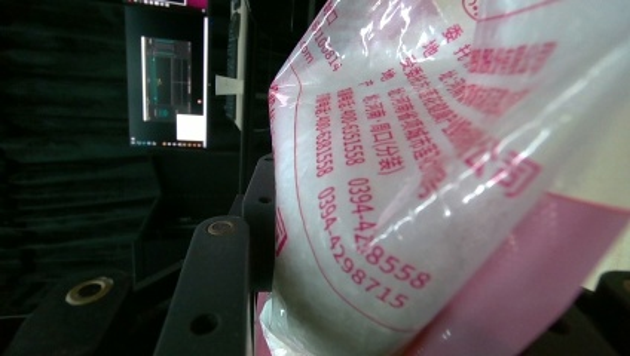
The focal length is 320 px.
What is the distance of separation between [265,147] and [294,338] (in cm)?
182.9

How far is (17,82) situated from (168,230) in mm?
1314

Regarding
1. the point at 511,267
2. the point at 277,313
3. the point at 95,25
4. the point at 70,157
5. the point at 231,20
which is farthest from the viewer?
the point at 70,157

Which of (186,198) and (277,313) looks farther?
(186,198)

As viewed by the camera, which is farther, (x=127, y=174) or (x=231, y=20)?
(x=127, y=174)

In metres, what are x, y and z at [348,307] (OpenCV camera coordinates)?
(0.007, 0.027, 0.067)

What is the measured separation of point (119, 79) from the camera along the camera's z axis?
204.8cm

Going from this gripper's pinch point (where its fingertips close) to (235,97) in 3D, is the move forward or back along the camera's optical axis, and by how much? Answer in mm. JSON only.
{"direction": "forward", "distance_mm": 1446}

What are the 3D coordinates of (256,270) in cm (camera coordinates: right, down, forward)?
(-1.5, 2.4, 8.3)

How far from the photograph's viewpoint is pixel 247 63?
125.7cm

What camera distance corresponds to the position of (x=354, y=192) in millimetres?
73

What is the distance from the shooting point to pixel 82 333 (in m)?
0.050

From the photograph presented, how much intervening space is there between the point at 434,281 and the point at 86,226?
2757 millimetres

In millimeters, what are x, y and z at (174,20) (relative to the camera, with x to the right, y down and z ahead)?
(-721, -815, 1647)

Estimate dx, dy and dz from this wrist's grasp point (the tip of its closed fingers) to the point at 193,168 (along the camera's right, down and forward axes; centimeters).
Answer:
(-78.9, -6.5, 196.5)

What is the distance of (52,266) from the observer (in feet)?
7.503

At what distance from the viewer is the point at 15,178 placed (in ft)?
6.859

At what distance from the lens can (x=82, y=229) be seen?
226.0cm

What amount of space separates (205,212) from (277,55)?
112.7 cm

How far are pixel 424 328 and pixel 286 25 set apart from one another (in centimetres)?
123.7

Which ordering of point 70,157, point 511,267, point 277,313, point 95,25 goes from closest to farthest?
1. point 511,267
2. point 277,313
3. point 95,25
4. point 70,157

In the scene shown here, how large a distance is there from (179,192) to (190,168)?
186mm

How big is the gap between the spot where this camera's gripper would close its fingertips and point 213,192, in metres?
2.140

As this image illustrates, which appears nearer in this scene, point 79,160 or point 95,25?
point 95,25

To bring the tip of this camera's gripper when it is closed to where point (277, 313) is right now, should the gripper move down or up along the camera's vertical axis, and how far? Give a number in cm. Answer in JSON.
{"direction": "down", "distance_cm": 3.2}

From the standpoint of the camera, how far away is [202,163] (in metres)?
2.077

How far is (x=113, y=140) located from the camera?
7.029 feet
